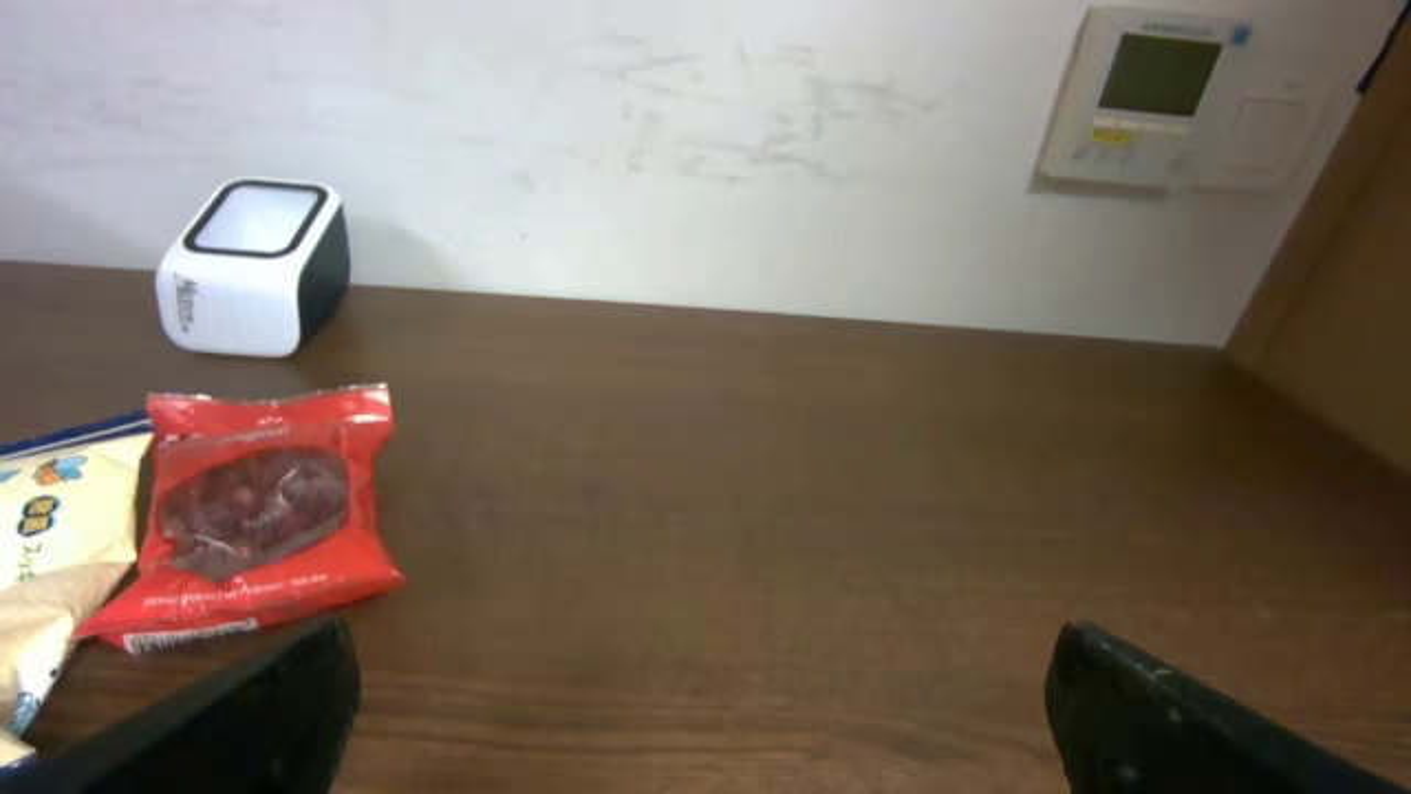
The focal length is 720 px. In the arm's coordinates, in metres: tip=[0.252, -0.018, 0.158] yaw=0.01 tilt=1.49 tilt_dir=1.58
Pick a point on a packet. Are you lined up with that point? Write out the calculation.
Packet: pixel (261, 548)
Spot straight below the gripper: below the image
Offset right in the image ≈ -0.170 m
Offset up in the image ≈ 0.158 m
Image right, in the arm's axes = (cos(yaw), sin(yaw)) = (cos(0.01), sin(0.01)) = (1.000, 0.010)
Image up, in the arm's axes = (-sin(yaw), cos(yaw)) = (-0.010, 1.000)
Move = offset right × image right + offset up × image up = -0.170 × (1.000, 0.010) + 0.158 × (-0.010, 1.000) = (-0.172, 0.156) m
Goal = tip + move = (0.252, -0.018) + (-0.172, 0.156) = (0.080, 0.138) m
Length of the move = √((-0.172)² + 0.156²) = 0.232 m
Lined up (within 0.02 m)? 0.232 ≥ 0.02, so no
